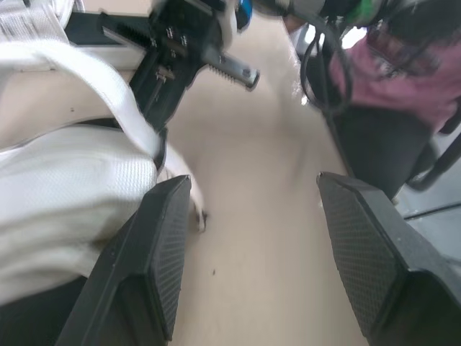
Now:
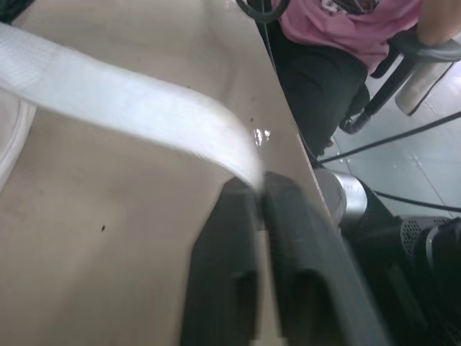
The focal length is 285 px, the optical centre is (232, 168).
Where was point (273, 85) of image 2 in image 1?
[336, 168]
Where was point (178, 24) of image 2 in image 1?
[259, 120]
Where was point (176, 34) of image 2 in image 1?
[258, 130]
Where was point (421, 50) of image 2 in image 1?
out of view
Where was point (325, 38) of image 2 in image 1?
[384, 101]
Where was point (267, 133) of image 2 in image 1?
hidden
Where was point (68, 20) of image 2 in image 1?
[185, 125]
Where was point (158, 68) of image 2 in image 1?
[248, 158]
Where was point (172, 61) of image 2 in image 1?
[257, 152]
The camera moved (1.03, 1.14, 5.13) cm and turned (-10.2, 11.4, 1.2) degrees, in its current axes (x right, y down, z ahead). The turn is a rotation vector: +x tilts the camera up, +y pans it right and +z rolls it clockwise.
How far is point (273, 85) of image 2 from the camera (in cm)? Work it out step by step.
Same point in image 1: (336, 168)
Lens distortion: small
With the camera's turn undone = (336, 168) rotated by (10.2, -11.4, -1.2) degrees = (276, 116)
Parallax in y = 116 - 85 = 31 px
Pixels from centre = 116 - 168 = -52 px
Depth = (focal length · move down - pixels from centre · move ahead) / parallax = (285 · 1.14 - (-52) · 5.13) / 31 = (324.9 - (-266.76)) / 31 = 591.66 / 31 = 19.1 cm
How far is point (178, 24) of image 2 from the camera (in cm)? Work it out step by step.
Same point in image 1: (259, 120)
Lens distortion: small
With the camera's turn undone = (259, 120) rotated by (10.2, -11.4, -1.2) degrees = (200, 65)
Parallax in y = 65 - 24 = 41 px
Pixels from centre = 65 - 168 = -103 px
Depth = (focal length · move down - pixels from centre · move ahead) / parallax = (285 · 1.14 - (-103) · 5.13) / 41 = (324.9 - (-528.39)) / 41 = 853.29 / 41 = 20.8 cm
